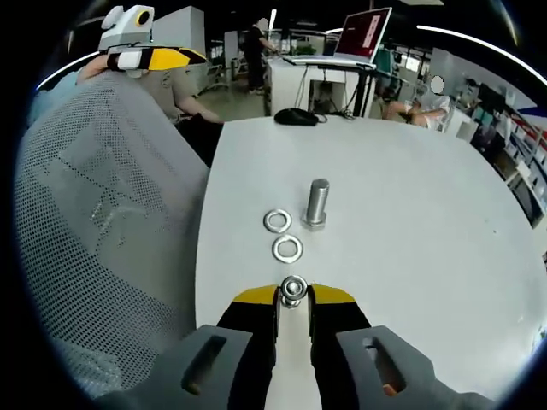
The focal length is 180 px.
Q1. I'd like to know the distance between the shiny metal washer at [294, 289] and the table at [410, 256]. In cm, please.
A1. 17.9 centimeters

Q2. Say the depth of the shiny metal washer at [294, 289]. In cm, please.
A2. 12.1 centimeters

Q3. Which has more distance from the camera: the spot at pixel [345, 199] or the table at [410, 256]?
A3. The spot at pixel [345, 199]

Q4. Pick the nearer of the spot at pixel [374, 132] and the threaded stud at [317, 203].
A4. The threaded stud at [317, 203]

Q5. Tell me if the spot at pixel [426, 238] is beyond 40 centimeters from the camera.
A5. No

Q6. Checking: how far is the spot at pixel [189, 166] from my camera right now? In cm, please.
A6. 26.8 centimeters

